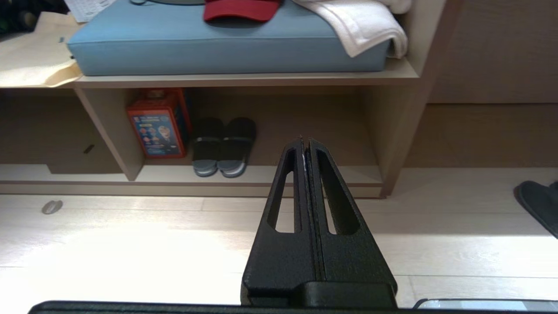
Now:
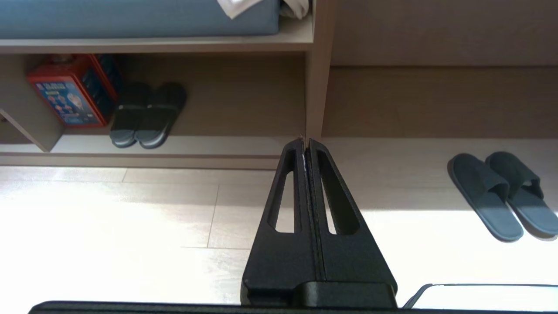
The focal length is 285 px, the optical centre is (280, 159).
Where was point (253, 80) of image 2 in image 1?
[316, 116]
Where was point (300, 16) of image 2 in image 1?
[399, 56]
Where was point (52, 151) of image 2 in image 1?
[136, 180]
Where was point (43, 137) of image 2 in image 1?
[130, 167]
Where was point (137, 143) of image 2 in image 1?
[219, 172]
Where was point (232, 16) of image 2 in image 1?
[352, 55]
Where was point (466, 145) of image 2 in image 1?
[528, 173]
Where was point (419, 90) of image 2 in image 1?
[468, 124]
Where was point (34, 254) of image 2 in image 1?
[125, 282]
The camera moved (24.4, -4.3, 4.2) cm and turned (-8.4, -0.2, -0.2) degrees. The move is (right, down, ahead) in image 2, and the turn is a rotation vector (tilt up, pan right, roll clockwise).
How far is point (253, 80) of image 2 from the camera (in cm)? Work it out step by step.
In image 1: (316, 116)
Lens distortion: small
With the camera's turn undone = (316, 116) rotated by (8.4, 0.2, 0.2) degrees = (318, 72)
Disparity in x = 318 - 253 = 65 px
Pixels from centre = 318 - 280 = 38 px
Depth = (focal length × move right - pixels from centre × move ahead) / disparity = (285 × 24.4 - 38 × 4.2) / 65 = (6954 - 159.6) / 65 = 6794.4 / 65 = 104.5 cm
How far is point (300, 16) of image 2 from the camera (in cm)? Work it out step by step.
In image 1: (399, 56)
Lens distortion: small
With the camera's turn undone = (399, 56) rotated by (8.4, 0.2, 0.2) degrees = (409, 6)
Disparity in x = 409 - 300 = 109 px
Pixels from centre = 409 - 280 = 129 px
Depth = (focal length × move right - pixels from centre × move ahead) / disparity = (285 × 24.4 - 129 × 4.2) / 109 = (6954 - 541.8) / 109 = 6412.2 / 109 = 58.8 cm
